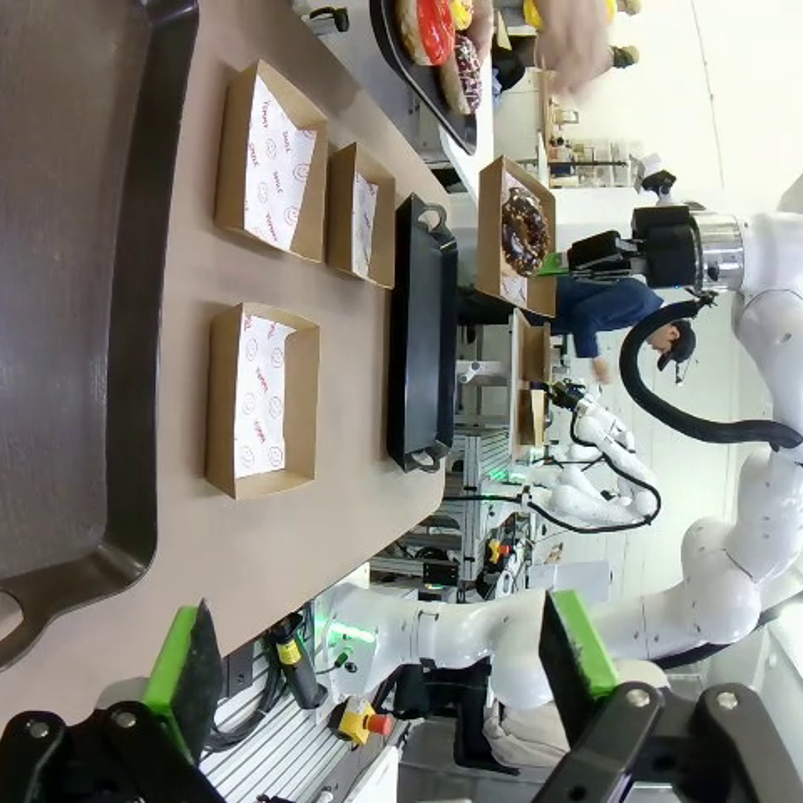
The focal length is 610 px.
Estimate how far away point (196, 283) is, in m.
0.41
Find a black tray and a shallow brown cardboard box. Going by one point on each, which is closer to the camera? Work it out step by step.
Black tray: at (24, 117), depth ≈ 24.3 cm
Shallow brown cardboard box: at (301, 343), depth ≈ 53.8 cm
Compare the depths: 24.3 < 53.8
Closer to the camera: black tray
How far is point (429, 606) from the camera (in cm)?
98.4
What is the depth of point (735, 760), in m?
0.08
